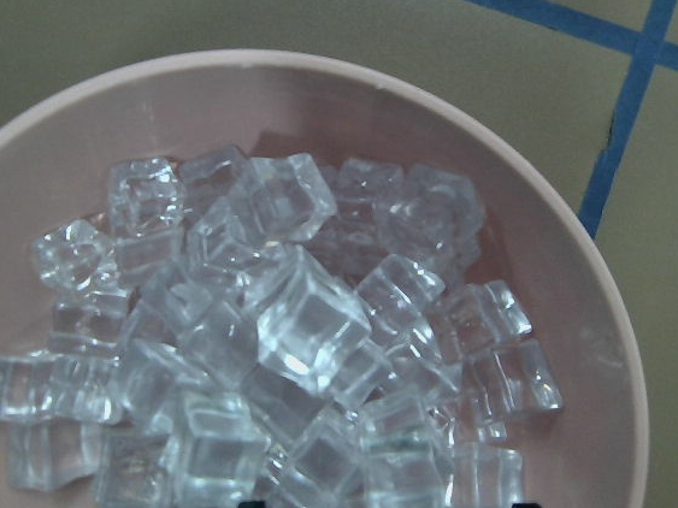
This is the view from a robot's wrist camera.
### farther from camera: the ice at <55, 453> or the pink bowl? Use a full sentence.
As for the ice at <55, 453> and the pink bowl, the farther away is the ice.

### Would you mind estimating how wide the ice at <55, 453> is, in inches? Use a full sentence.
From the image, the width of the ice at <55, 453> is estimated at 1.1 in.

